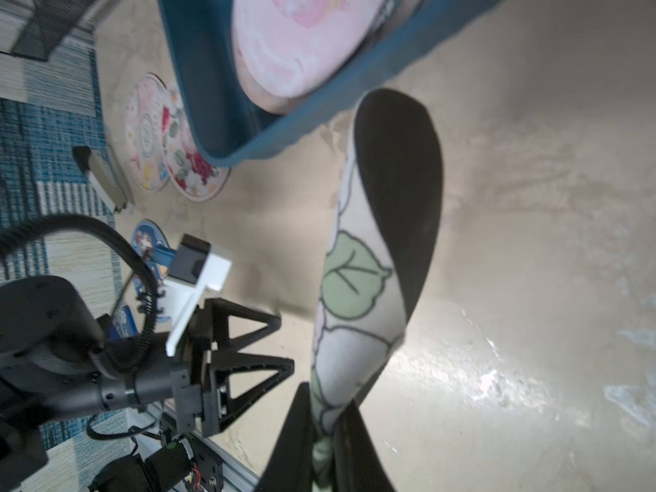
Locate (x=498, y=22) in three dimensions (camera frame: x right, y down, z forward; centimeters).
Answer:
(11.7, -14.2, 19.0)

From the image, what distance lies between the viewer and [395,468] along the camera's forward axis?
277 millimetres

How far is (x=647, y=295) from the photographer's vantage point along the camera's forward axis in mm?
168

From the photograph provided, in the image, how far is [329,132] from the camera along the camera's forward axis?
272 millimetres

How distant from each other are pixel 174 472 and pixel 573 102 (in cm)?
67.9

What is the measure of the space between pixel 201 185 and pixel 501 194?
372 millimetres

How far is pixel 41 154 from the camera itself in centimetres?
55.8

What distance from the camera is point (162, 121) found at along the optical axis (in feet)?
1.43

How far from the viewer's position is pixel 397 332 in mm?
59

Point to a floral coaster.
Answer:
(356, 281)

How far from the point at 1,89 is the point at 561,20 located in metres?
0.85

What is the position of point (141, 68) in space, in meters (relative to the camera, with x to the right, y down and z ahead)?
(-0.318, -0.281, 0.460)

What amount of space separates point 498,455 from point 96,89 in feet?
3.01

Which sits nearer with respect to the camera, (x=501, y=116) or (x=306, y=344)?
(x=501, y=116)

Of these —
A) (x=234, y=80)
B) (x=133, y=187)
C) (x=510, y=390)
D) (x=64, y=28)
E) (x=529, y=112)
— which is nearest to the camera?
(x=529, y=112)

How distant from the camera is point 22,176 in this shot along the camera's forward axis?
1.763 feet

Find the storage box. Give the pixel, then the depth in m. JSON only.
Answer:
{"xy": [208, 85], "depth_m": 0.298}

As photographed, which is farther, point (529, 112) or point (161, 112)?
point (161, 112)

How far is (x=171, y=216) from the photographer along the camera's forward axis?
0.46 meters
